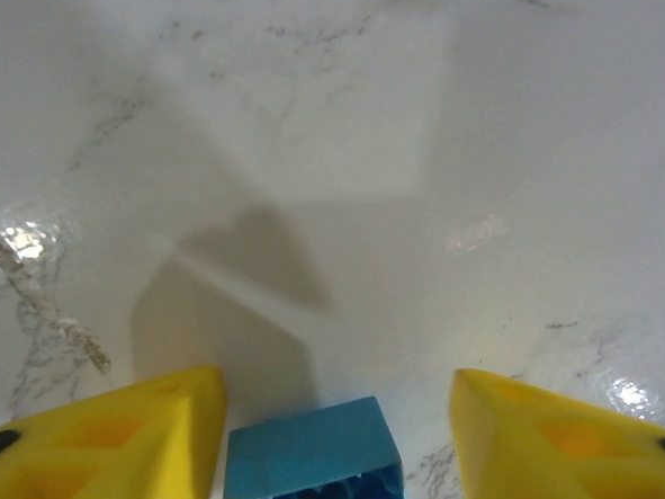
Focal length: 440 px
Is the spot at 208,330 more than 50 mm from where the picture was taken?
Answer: yes
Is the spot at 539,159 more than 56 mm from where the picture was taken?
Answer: yes
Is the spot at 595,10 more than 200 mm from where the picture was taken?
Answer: no
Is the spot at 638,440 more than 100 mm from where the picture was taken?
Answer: no
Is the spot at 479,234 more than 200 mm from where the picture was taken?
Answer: no
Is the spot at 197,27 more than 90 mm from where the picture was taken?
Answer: no
